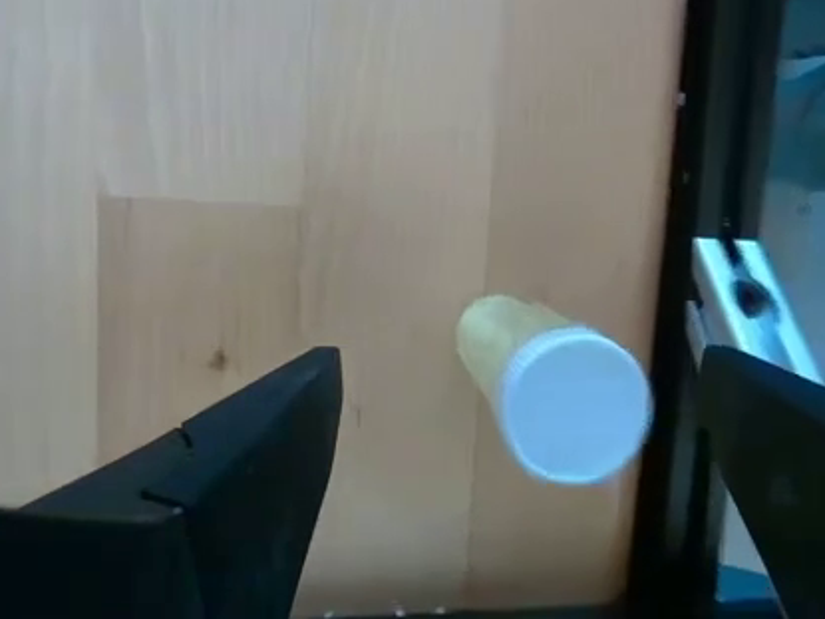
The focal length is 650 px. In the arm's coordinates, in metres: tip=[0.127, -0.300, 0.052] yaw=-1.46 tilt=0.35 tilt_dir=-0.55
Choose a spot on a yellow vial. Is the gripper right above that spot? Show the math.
Yellow vial: pixel (551, 383)
Going straight down, the gripper lands at: (516, 379)
Offset right in the image ≈ 0.006 m
Offset up in the image ≈ -0.001 m
Image right, in the arm's axes = (cos(yaw), sin(yaw)) = (cos(-1.46), sin(-1.46)) = (0.111, -0.994)
Image up, in the arm's axes = (-sin(yaw), cos(yaw)) = (0.994, 0.111)
Move = offset right × image right + offset up × image up = 0.006 × (0.111, -0.994) + (-0.001) × (0.994, 0.111) = (0.000, -0.006) m
Target = tip + move = (0.127, -0.300) + (0.000, -0.006) = (0.127, -0.306) m
Length of the move = √(0.000² + (-0.006)²) = 0.006 m
Lined up (within 0.02 m)? 0.006 < 0.02, so yes
